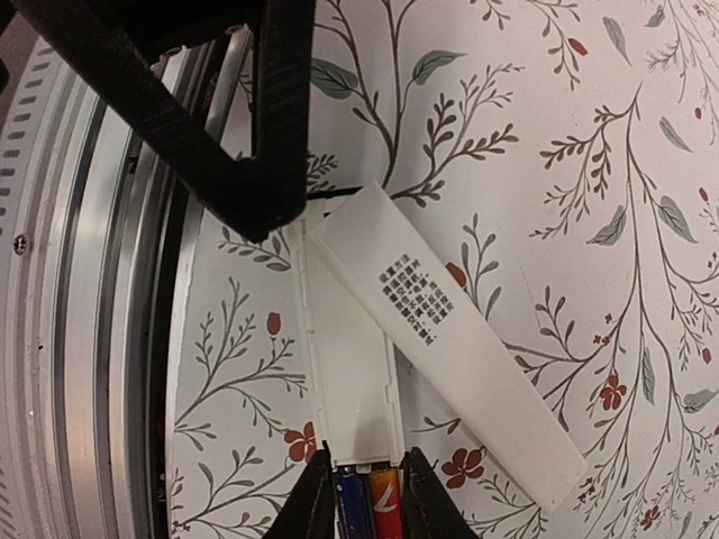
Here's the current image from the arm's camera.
### The surface at (549, 442) is how far from the camera? Reply in plain English.
Somewhere near 13.4 cm.

### Determine the distance from the surface at (581, 256) to the surface at (239, 301). Reply in plain English.
Just about 13.8 cm.

### How far is the surface at (312, 477) from the surface at (281, 268)? Reply in plain English.
Roughly 8.2 cm in a straight line.

### What's the range from the camera to the surface at (281, 268)? Reply in plain English.
Estimated at 14.2 cm.

### The surface at (312, 477) or the surface at (239, 301): which one is farther away from the camera? Reply in plain English.
The surface at (239, 301) is farther.

### What's the distance from my viewpoint to the surface at (520, 446)? Reply in plain English.
Approximately 13.2 cm.

### distance from camera to the surface at (52, 162)? Reply in plain English.
The camera is 14.5 cm from the surface at (52, 162).

### Estimate depth: the surface at (581, 256). Reply in plain English.
Looks like 14.1 cm.

